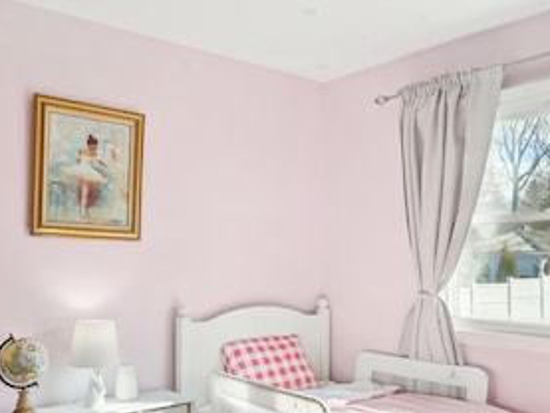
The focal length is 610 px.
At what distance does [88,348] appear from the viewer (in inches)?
103

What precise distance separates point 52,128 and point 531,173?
227cm

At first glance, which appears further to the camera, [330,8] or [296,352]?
[296,352]

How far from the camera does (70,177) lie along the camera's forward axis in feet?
9.52

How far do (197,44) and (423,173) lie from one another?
4.56 feet

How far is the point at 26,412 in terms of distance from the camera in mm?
2527

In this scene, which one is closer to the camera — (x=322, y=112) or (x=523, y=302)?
(x=523, y=302)

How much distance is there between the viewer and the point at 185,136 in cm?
334

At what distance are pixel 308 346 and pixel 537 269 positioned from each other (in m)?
1.44

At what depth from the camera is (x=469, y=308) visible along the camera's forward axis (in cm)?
310

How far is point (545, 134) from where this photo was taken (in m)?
2.87

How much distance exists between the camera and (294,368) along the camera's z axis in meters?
3.36

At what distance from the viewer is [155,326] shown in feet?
10.3

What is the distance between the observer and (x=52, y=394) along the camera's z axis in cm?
278

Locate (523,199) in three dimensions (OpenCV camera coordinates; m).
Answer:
(1.21, -0.03, 2.93)

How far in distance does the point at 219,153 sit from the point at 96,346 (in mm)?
1323

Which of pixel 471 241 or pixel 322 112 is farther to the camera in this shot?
pixel 322 112

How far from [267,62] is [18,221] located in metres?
1.68

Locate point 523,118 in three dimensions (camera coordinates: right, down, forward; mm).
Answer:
(1196, -416, 2920)

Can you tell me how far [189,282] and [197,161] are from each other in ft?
2.18

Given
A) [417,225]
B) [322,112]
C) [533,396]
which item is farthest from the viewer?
[322,112]

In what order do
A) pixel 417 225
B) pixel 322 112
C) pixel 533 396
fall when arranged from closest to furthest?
pixel 533 396
pixel 417 225
pixel 322 112

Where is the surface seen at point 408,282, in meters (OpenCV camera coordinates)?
(0.75, 0.43, 3.33)
